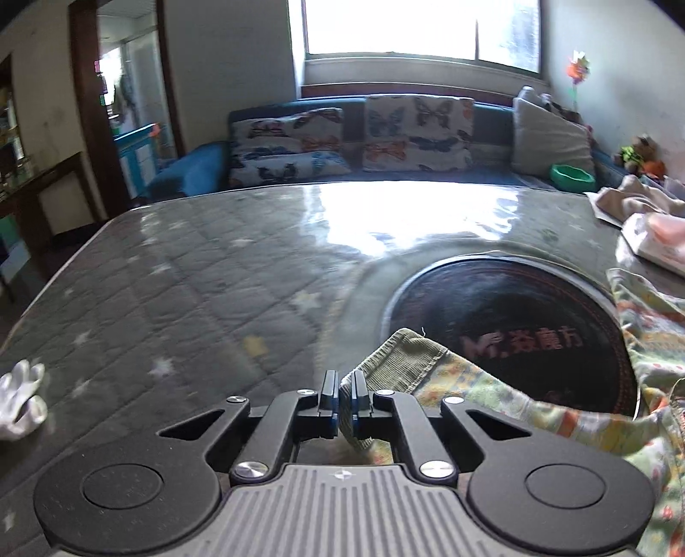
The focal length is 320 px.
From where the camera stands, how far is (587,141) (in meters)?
1.415

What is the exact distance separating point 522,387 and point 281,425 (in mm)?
182

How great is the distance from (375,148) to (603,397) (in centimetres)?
163.6

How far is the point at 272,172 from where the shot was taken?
1.429m

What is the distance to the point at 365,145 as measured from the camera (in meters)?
1.565

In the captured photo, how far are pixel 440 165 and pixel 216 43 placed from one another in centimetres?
151.7

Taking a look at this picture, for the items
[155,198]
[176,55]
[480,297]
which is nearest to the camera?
[480,297]

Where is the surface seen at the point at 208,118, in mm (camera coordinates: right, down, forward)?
(-843, -1132, 1606)

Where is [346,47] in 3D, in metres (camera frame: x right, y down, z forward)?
(0.021, -2.015, 1.934)

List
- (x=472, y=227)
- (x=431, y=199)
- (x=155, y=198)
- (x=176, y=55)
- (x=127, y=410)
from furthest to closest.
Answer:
1. (x=176, y=55)
2. (x=155, y=198)
3. (x=431, y=199)
4. (x=472, y=227)
5. (x=127, y=410)

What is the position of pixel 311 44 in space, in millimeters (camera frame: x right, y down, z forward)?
(-260, -2031, 1906)

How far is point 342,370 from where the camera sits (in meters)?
0.212

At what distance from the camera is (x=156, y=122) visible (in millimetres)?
2874

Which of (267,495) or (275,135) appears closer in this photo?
(267,495)

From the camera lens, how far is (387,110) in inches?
58.12

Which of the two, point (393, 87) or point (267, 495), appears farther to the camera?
point (393, 87)

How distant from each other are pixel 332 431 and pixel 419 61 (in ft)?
8.626

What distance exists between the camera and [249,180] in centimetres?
142.2

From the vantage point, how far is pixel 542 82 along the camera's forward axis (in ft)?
6.146

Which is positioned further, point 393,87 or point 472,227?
point 393,87

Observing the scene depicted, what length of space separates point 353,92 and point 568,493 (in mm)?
2169

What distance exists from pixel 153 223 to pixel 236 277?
25.7cm

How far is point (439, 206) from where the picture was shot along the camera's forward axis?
408 mm
